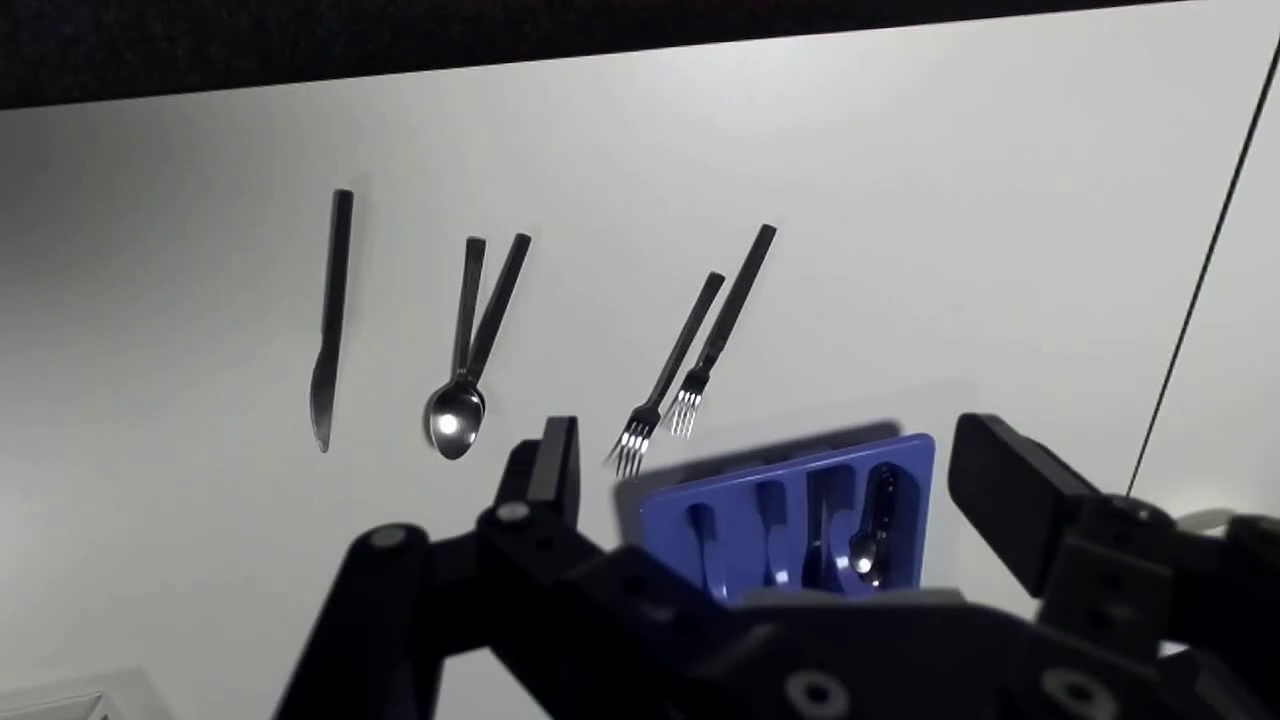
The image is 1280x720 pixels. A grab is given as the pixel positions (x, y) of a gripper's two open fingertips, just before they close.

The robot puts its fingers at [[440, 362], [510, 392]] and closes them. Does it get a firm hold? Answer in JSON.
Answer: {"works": false, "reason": "slips"}

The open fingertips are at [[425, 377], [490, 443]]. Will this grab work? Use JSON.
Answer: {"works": true}

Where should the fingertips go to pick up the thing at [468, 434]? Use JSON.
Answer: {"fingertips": [[424, 390], [494, 420]]}

